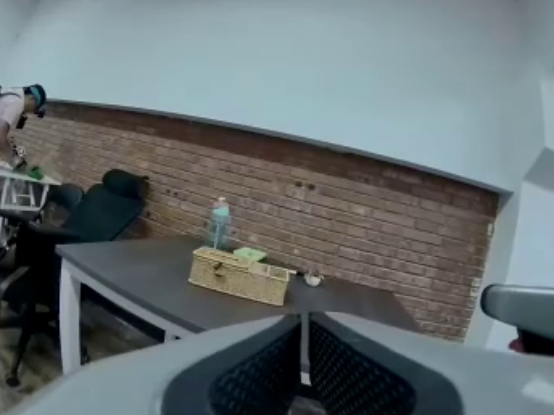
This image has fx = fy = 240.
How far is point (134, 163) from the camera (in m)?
1.479
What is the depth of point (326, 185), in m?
1.339
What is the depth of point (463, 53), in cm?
119.2
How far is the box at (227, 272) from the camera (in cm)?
76.6
